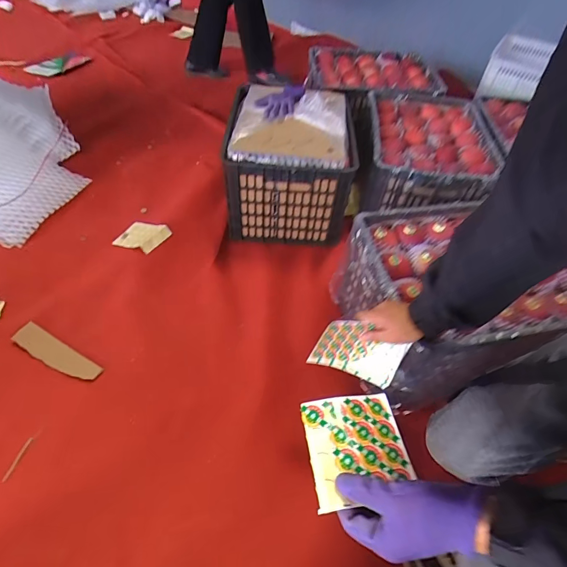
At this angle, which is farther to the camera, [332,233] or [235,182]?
[332,233]

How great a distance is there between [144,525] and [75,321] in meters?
0.521

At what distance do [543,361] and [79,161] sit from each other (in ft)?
4.820

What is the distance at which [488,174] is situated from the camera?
41.59 inches

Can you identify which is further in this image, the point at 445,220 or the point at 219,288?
the point at 219,288

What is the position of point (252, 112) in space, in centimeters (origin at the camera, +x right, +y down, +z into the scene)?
(-9.7, -53.8, 115.7)

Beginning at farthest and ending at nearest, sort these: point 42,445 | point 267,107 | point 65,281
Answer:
point 267,107 → point 65,281 → point 42,445

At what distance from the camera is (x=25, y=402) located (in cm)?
86.6

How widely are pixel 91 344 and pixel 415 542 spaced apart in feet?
2.781

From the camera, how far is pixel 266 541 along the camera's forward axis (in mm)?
700

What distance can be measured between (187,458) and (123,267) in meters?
0.544

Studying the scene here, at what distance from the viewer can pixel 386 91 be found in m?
1.434

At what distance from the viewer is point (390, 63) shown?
1604mm

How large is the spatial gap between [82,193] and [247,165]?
0.645 m

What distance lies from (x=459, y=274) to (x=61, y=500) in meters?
0.846

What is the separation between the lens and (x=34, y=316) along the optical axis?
970 millimetres

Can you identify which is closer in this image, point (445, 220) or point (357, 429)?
point (357, 429)

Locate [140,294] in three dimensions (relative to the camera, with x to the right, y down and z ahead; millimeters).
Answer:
(-394, 31, 1014)

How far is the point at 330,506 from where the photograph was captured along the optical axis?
1.259 ft

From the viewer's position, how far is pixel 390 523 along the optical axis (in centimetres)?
34.8

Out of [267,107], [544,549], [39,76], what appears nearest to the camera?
[544,549]

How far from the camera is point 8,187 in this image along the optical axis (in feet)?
3.896

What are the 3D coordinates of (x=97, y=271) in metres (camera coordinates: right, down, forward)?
(-0.518, -0.034, 1.029)
